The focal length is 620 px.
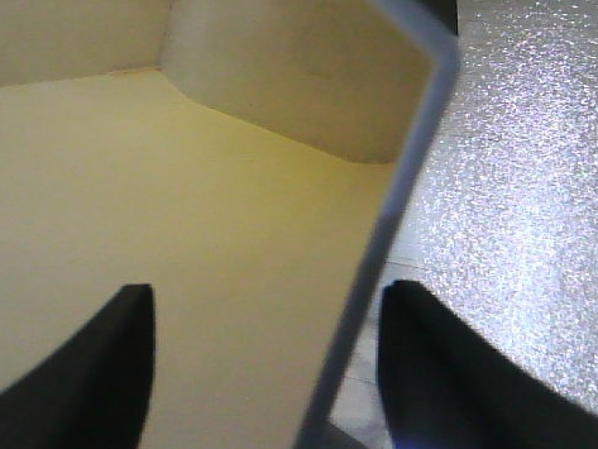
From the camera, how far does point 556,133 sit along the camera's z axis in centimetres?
56.9

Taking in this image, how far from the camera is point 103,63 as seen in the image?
517 millimetres

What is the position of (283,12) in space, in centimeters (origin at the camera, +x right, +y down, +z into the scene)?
(-1.3, -19.0, 54.8)

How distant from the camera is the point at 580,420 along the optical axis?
0.256 feet

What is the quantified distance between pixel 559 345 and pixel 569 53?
0.881 feet

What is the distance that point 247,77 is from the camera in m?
0.559

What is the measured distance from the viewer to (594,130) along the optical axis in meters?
0.560

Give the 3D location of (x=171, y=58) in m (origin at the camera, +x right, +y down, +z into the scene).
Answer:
(-0.124, -0.162, 0.597)

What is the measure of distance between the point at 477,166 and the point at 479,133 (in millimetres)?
31

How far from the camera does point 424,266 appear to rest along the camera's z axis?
2.067ft

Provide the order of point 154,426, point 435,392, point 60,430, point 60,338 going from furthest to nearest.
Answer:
1. point 60,338
2. point 154,426
3. point 435,392
4. point 60,430

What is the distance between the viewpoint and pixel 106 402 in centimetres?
9.1

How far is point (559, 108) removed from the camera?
56.3 centimetres

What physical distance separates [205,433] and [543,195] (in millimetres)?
497

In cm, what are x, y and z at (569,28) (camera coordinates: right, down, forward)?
(23.3, -16.9, 54.2)

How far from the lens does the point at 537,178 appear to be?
582 millimetres

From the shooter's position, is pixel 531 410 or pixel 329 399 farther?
pixel 329 399

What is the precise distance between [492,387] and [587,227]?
1.797ft

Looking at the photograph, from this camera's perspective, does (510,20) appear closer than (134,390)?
No

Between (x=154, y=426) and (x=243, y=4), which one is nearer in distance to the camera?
(x=154, y=426)

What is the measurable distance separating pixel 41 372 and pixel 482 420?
0.058m

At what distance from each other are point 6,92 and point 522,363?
51.2 cm

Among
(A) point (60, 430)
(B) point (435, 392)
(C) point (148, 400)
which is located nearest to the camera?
(A) point (60, 430)
